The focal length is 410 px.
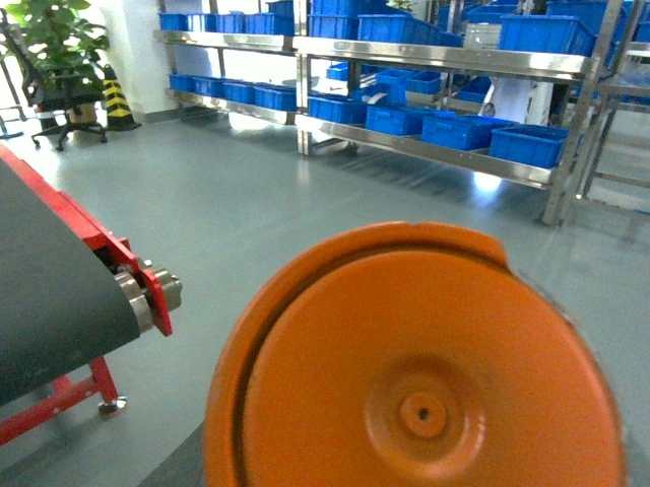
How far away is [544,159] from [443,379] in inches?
96.09

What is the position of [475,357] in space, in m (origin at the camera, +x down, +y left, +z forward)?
(0.022, -0.030, 0.084)

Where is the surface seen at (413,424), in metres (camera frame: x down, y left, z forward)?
(0.034, -0.016, 0.081)

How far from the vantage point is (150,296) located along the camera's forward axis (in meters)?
0.52

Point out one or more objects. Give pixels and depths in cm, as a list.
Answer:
- orange cap [415,375]: 8.5 cm

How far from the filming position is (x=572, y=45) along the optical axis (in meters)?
1.95

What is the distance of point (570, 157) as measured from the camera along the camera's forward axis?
2189 mm

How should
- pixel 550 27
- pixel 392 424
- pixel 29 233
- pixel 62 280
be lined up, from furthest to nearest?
pixel 550 27 > pixel 29 233 > pixel 62 280 > pixel 392 424

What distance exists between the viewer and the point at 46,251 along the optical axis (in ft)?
1.81

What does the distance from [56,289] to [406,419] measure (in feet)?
1.72

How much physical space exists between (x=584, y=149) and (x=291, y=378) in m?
2.59

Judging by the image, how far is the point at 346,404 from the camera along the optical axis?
8.4cm

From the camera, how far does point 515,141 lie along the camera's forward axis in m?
2.25

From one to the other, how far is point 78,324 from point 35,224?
0.27m

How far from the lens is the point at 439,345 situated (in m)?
0.09

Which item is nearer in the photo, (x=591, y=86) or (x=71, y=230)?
(x=71, y=230)

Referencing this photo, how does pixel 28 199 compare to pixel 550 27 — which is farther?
pixel 550 27

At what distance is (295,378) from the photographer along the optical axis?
0.08 meters
